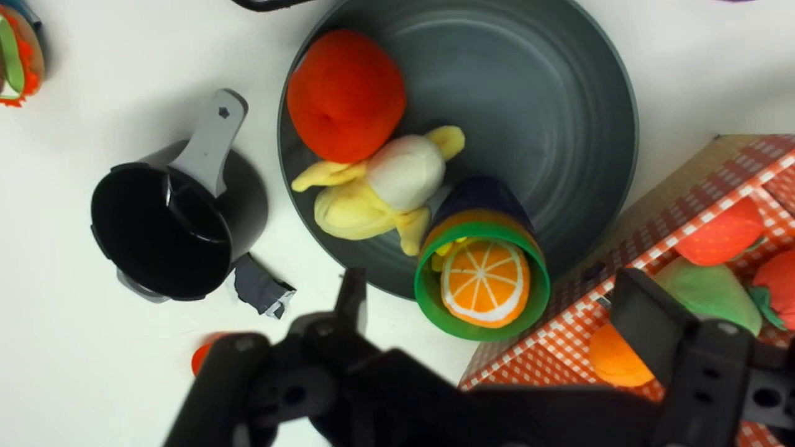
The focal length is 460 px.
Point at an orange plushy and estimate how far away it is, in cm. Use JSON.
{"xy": [346, 90], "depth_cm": 26.7}
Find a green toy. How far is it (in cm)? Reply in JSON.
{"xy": [705, 287], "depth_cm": 30.8}
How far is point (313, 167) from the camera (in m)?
0.32
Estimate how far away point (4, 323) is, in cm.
56.2
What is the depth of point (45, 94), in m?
0.40
